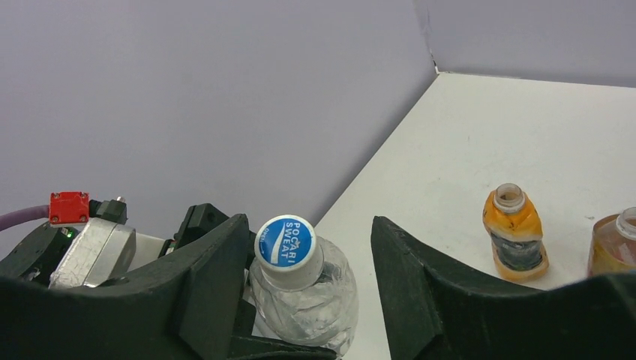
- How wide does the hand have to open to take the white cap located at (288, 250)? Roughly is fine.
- approximately 27 mm
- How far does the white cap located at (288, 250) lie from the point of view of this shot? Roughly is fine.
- approximately 146 mm
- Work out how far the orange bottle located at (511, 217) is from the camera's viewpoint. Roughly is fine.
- approximately 368 mm
